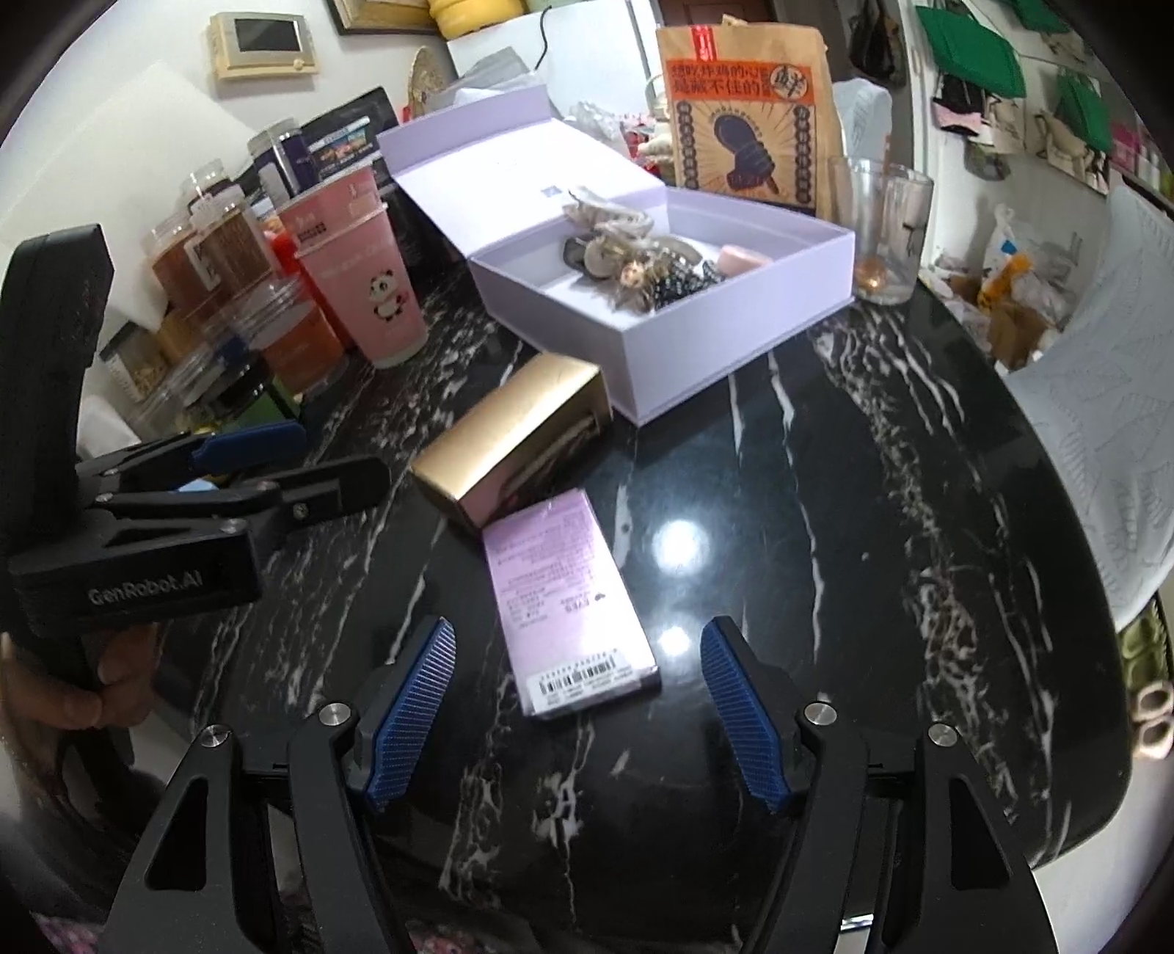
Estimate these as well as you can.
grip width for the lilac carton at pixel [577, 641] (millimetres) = 49
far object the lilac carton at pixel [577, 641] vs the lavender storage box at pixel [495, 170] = lavender storage box
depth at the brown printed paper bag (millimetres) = 289
